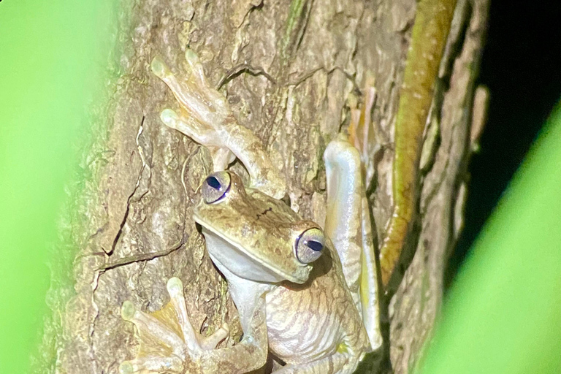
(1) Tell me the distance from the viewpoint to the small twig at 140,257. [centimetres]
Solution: The small twig at 140,257 appears at a camera distance of 13.5 cm.
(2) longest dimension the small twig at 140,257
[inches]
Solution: Based on the photo, the length of the small twig at 140,257 is estimated at 0.7 in.
